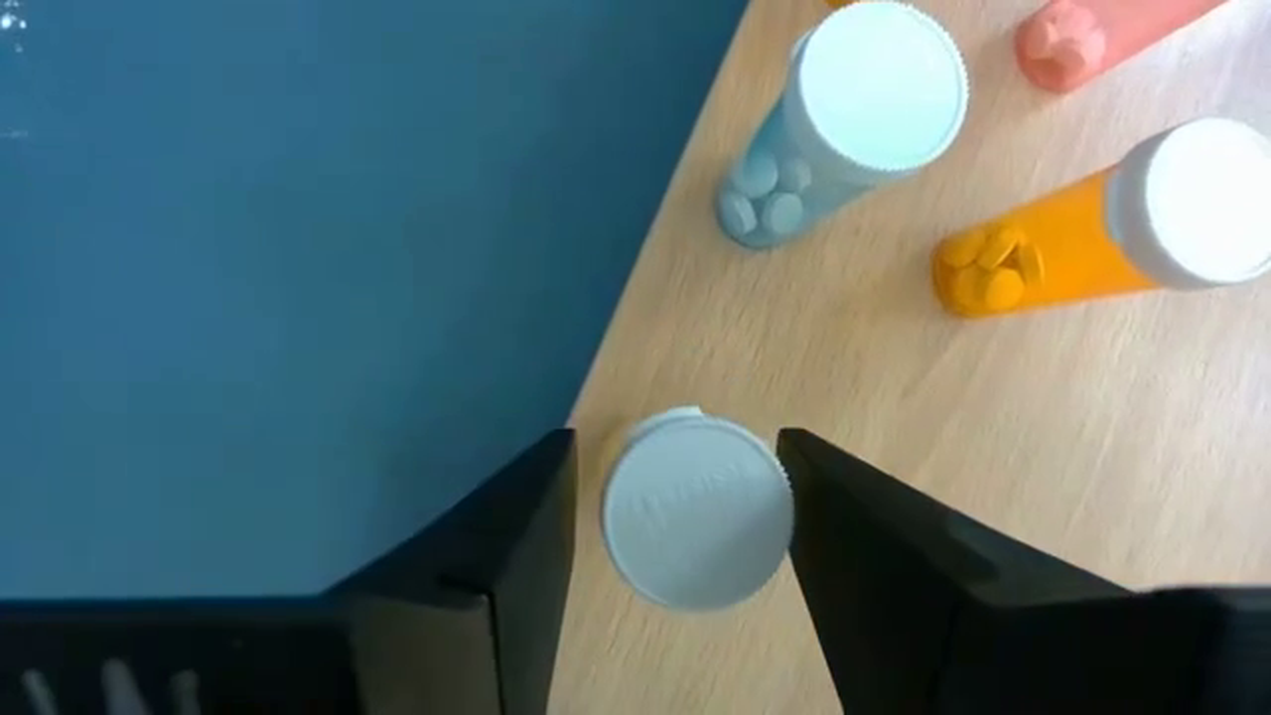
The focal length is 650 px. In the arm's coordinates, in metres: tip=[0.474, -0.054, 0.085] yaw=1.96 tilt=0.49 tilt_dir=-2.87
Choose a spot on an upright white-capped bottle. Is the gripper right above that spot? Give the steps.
Upright white-capped bottle: pixel (696, 511)
Where the gripper would land: (694, 465)
Gap right in the image ≈ -0.003 m
Gap up in the image ≈ -0.005 m
Image right, in the arm's axes = (cos(yaw), sin(yaw)) = (cos(1.96), sin(1.96)) = (-0.379, 0.925)
Image up, in the arm's axes = (-sin(yaw), cos(yaw)) = (-0.925, -0.379)
Move = gap right · image right + gap up · image up = -0.003 · (-0.379, 0.925) + (-0.005) · (-0.925, -0.379) = (0.006, -0.001) m
New position = tip + move = (0.474, -0.054) + (0.006, -0.001) = (0.480, -0.055) m
Distance to move = √(0.006² + (-0.001)²) = 0.006 m
Lined up (within 0.02 m)? 0.006 < 0.02, so yes
